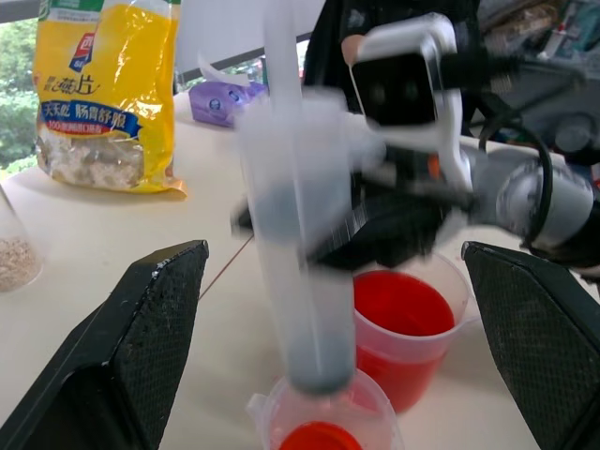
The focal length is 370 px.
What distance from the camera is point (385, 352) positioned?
8.95 inches

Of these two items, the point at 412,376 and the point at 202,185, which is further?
the point at 202,185

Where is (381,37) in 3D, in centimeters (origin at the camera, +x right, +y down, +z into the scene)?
(3.8, -9.0, 17.3)

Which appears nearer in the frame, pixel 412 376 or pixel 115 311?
pixel 115 311

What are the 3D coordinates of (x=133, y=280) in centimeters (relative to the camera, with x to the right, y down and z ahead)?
(-3.3, 1.0, 7.2)

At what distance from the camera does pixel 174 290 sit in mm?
79

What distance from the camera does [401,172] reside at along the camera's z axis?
0.176 metres

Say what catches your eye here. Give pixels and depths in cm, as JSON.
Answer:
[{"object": "syringe", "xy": [300, 254], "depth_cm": 13.0}]

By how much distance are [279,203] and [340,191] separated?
2.2 centimetres

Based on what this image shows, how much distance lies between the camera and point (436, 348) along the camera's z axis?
0.225 meters

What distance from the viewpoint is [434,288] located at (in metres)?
0.271

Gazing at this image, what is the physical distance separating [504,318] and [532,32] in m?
1.566

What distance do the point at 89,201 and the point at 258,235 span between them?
0.394 metres

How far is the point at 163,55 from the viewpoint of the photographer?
17.05 inches

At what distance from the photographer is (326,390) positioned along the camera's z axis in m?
0.171

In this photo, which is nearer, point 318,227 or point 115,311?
point 115,311

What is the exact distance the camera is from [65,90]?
1.374 ft

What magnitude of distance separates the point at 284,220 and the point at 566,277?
0.270ft
